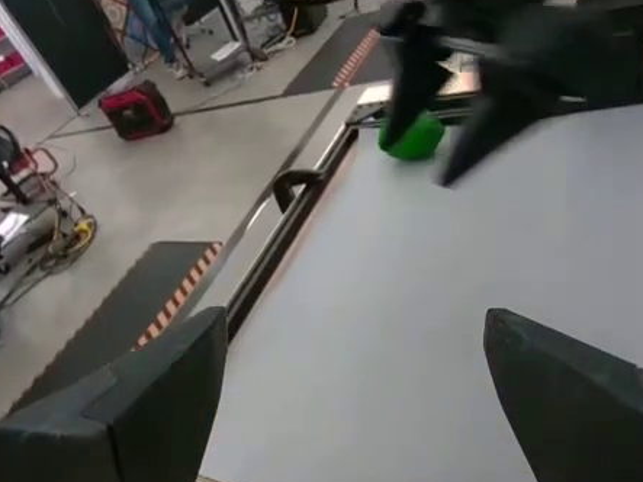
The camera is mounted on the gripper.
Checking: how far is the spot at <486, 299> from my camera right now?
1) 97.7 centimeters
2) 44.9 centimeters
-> 2) 44.9 centimeters
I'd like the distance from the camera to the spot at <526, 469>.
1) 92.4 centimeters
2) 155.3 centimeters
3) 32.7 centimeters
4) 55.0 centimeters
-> 3) 32.7 centimeters
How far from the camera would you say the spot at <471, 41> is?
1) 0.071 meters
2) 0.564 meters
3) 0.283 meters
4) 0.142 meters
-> 3) 0.283 meters
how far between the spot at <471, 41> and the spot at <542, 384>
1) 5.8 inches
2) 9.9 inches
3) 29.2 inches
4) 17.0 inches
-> 2) 9.9 inches
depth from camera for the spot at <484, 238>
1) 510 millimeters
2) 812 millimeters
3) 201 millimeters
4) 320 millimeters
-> 1) 510 millimeters
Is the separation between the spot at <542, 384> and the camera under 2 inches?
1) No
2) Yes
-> 1) No
